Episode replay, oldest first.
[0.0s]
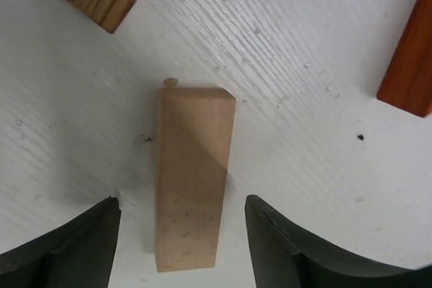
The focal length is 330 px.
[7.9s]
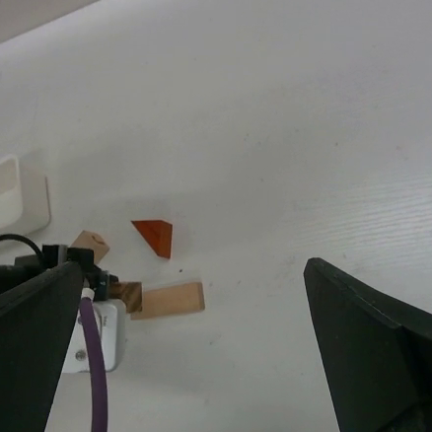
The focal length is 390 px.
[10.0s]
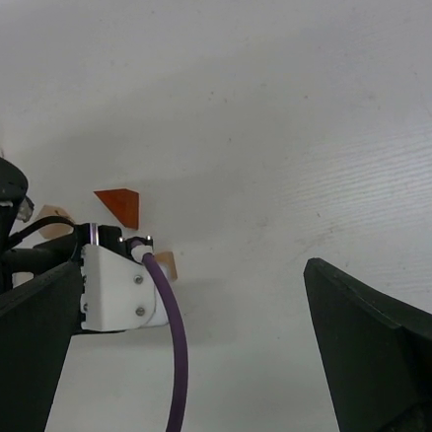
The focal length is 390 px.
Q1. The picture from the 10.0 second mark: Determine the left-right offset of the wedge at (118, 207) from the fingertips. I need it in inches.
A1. 3.4 inches left

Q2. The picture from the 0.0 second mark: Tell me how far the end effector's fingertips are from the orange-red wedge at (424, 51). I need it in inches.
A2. approx. 4.7 inches

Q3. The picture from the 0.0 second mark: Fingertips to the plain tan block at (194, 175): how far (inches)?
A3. approx. 0.7 inches

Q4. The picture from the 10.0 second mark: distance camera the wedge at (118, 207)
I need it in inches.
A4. approx. 16.4 inches

